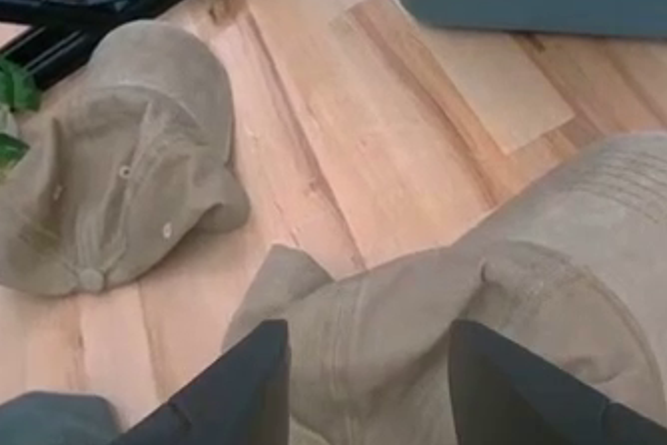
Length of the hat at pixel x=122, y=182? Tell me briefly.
About 7.6 in.
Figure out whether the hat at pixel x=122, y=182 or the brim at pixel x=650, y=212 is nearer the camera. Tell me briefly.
The brim is the nearer one.
